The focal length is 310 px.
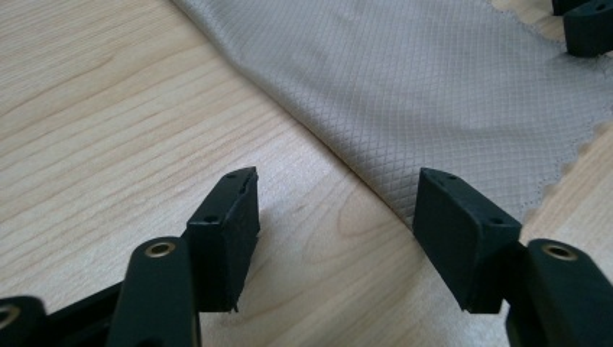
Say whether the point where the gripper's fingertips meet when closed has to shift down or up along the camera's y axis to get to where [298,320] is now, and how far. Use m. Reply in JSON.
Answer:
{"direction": "down", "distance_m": 0.037}

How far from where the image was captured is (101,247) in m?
0.105

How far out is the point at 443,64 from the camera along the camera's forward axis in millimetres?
143

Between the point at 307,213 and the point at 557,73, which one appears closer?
the point at 307,213

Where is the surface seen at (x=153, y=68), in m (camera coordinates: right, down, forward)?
(-0.070, -0.048, 0.143)

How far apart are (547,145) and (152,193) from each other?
0.153 meters

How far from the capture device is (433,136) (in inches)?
4.88

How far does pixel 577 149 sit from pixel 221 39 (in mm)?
160

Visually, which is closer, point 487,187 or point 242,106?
point 487,187

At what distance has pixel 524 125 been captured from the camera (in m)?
0.128

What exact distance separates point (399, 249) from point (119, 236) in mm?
96

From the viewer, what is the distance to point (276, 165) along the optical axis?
12.0 centimetres

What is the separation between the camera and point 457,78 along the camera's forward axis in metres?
0.139

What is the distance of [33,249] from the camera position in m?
0.105

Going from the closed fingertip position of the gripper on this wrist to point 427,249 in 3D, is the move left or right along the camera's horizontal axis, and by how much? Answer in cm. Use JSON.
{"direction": "right", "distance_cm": 2.5}

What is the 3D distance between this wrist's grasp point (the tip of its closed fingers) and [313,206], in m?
0.008

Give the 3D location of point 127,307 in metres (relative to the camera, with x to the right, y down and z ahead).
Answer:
(-0.029, 0.022, 0.051)

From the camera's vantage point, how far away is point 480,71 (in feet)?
0.465

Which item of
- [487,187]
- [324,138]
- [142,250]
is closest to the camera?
[142,250]

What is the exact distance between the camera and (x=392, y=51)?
5.77 inches

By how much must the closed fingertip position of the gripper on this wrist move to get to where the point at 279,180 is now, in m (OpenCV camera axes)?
(-0.020, -0.005, 0.004)

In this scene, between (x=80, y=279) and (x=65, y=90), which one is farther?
(x=65, y=90)

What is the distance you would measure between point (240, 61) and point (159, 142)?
0.171 feet

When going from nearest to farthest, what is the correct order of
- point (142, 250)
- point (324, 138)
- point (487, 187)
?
point (142, 250), point (487, 187), point (324, 138)

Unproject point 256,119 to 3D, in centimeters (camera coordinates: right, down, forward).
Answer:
(-2.1, -2.3, 13.0)

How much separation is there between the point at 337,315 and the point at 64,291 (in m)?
0.087

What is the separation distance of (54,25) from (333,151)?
0.156 metres
